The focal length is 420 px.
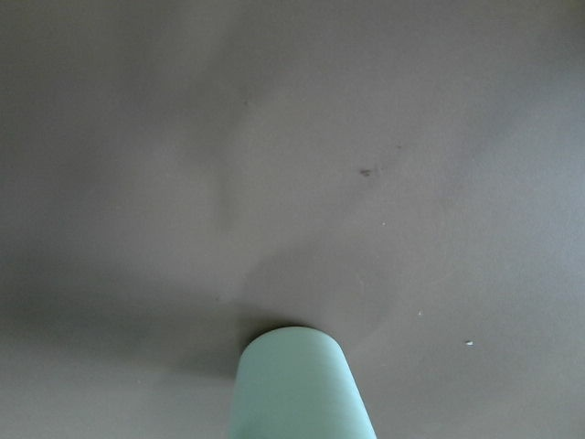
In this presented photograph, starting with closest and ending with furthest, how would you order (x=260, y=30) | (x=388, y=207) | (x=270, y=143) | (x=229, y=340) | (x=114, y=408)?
1. (x=260, y=30)
2. (x=270, y=143)
3. (x=388, y=207)
4. (x=229, y=340)
5. (x=114, y=408)

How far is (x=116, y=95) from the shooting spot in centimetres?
14.8

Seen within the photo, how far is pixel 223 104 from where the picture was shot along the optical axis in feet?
0.502

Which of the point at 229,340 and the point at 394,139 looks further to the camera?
the point at 229,340

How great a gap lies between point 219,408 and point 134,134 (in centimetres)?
18.1

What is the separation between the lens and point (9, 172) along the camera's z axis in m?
0.161

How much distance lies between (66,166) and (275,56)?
0.295 ft

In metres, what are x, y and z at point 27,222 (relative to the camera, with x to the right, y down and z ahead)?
(-0.110, 0.002, 0.174)

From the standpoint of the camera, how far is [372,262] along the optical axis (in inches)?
7.98

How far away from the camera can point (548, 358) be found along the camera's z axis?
261mm

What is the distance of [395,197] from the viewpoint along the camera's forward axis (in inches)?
7.17

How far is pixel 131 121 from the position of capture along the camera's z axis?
15.3 centimetres

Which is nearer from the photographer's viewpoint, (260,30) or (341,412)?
(260,30)

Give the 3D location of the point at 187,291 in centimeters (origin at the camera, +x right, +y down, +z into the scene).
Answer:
(-5.1, 3.5, 20.3)

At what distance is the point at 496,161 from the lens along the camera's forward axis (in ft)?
0.580

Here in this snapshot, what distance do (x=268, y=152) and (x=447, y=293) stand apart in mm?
123

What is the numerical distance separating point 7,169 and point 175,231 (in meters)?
0.067

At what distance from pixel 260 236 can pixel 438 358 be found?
0.140 meters

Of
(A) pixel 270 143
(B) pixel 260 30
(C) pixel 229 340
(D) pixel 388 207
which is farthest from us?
(C) pixel 229 340

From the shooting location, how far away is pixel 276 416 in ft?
0.566

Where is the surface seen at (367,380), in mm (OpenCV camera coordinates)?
(45, 99, 257)

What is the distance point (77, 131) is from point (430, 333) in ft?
0.658

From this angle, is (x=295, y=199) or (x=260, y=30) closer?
(x=260, y=30)
